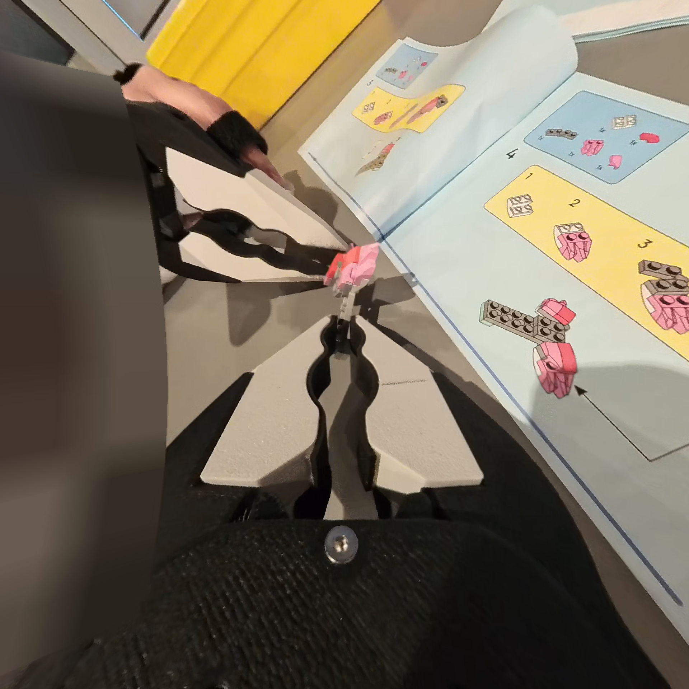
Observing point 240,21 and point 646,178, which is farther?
point 240,21

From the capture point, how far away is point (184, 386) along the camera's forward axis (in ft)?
0.823

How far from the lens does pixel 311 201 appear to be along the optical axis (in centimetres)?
24.2

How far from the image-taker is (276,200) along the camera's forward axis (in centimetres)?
15.2

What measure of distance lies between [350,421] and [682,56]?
219 millimetres

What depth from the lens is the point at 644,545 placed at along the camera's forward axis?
8.4 cm

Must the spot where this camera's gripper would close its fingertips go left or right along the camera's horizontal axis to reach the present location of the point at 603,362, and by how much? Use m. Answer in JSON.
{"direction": "right", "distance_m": 0.093}

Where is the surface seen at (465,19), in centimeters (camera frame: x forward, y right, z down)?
(21.3, 8.9, -23.9)

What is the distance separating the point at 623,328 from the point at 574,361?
0.76 inches

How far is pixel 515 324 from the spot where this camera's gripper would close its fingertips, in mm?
79

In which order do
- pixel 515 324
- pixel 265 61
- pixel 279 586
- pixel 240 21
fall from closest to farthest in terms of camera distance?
pixel 279 586 → pixel 515 324 → pixel 240 21 → pixel 265 61

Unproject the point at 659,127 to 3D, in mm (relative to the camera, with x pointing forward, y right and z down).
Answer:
(119, 130, -89)

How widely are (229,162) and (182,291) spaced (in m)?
0.218

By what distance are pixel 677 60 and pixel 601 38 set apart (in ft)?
0.139

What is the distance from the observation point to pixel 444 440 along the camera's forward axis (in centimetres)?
7.3

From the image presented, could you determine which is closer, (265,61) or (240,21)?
(240,21)

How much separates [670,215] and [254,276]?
0.643 feet

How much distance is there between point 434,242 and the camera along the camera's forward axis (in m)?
0.160

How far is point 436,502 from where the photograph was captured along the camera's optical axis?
0.061 m

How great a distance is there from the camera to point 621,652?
0.137 ft

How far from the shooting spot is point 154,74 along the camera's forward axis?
0.160 m

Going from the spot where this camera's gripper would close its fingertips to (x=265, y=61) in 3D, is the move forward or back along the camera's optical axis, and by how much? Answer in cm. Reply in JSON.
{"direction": "forward", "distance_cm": 15.2}

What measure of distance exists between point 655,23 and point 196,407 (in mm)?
343

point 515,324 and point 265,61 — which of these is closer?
point 515,324

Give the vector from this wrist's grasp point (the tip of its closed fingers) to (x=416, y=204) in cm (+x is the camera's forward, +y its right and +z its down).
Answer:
(1.6, 4.2, -6.8)

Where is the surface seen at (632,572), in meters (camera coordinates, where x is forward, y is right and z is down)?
(0.084, 0.084, 0.066)

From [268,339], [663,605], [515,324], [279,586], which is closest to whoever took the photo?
[279,586]
